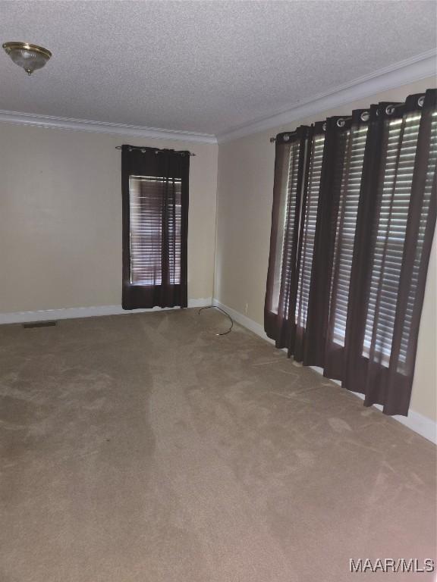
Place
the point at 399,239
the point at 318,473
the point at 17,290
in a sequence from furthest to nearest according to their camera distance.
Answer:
the point at 17,290 > the point at 399,239 > the point at 318,473

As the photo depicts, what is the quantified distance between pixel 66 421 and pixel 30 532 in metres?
0.93

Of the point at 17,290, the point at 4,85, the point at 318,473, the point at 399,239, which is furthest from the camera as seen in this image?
the point at 17,290

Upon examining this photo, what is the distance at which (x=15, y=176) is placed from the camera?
14.3 feet

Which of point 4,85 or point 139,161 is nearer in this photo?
point 4,85

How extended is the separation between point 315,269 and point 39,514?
8.40 ft

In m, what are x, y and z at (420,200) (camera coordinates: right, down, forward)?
(1.28, -0.58, 2.42)

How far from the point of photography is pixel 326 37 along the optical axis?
2178mm

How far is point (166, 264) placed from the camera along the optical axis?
507 cm

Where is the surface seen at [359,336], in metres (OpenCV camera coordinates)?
(1.08, 0.35, 2.94)

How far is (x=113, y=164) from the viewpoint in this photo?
186 inches

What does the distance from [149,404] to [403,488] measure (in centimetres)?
177

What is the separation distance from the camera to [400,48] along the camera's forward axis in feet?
7.49

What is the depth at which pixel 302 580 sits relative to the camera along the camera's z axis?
62.7 inches

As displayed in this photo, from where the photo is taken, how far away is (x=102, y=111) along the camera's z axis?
13.0ft

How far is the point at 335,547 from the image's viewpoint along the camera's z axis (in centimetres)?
175

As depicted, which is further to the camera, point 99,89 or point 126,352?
point 126,352

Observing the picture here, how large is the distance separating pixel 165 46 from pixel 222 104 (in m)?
1.30

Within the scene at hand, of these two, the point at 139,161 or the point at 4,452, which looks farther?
the point at 139,161

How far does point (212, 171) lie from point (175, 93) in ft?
6.58

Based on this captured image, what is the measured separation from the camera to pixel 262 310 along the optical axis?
4.44m

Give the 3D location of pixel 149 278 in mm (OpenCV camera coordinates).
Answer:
(-918, -167, 5102)

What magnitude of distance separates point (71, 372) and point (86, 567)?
2.00 metres
